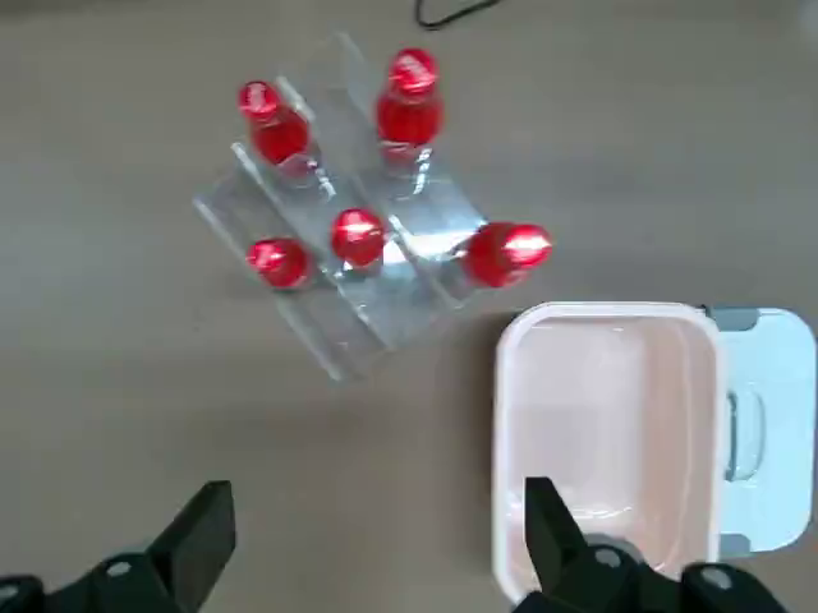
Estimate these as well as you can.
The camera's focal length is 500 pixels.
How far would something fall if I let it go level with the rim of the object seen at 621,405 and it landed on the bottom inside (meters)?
0.14 meters
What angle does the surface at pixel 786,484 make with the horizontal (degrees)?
2°
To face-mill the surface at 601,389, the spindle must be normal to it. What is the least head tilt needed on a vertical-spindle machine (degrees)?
1°
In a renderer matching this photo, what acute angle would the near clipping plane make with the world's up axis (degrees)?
87°
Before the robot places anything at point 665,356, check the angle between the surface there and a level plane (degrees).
89°
